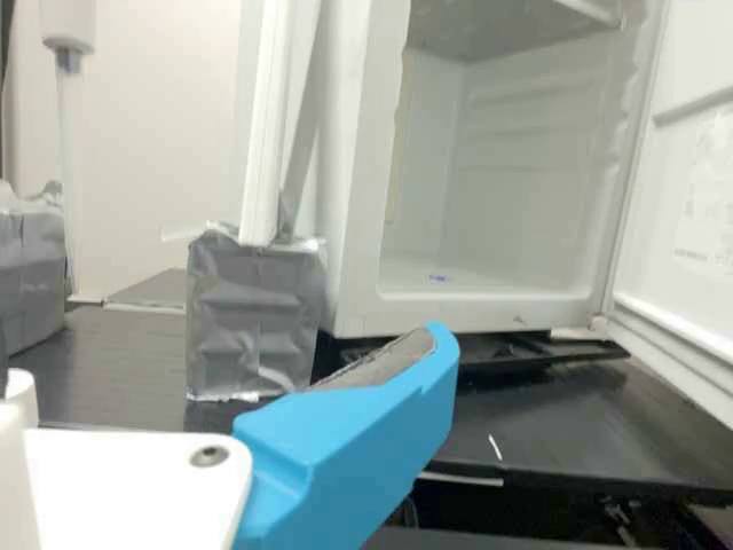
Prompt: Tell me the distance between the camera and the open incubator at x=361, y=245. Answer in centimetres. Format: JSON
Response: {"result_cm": 38.1}

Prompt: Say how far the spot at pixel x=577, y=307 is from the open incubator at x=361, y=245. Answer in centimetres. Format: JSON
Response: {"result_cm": 26.5}

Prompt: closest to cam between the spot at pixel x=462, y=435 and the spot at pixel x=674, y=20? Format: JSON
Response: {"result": "spot at pixel x=462, y=435"}

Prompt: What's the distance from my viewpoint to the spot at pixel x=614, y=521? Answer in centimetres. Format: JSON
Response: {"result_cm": 32.0}

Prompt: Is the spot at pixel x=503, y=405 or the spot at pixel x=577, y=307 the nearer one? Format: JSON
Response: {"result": "spot at pixel x=503, y=405"}

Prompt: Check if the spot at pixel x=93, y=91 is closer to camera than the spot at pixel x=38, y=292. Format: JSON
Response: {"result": false}

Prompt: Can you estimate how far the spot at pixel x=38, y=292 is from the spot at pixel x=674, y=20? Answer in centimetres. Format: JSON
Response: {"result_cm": 59.7}

